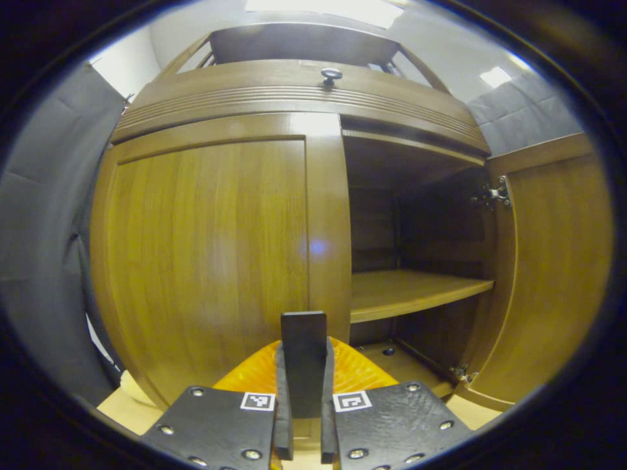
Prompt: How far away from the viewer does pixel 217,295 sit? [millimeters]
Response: 128 millimeters.

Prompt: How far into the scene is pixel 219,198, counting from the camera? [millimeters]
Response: 130 millimeters.

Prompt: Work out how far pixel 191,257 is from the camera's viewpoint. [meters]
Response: 0.127 meters.

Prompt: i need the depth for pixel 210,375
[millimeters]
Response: 123 millimeters.

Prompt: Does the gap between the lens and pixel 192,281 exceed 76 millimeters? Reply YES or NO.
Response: YES.

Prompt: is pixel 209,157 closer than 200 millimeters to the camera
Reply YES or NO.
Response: YES.

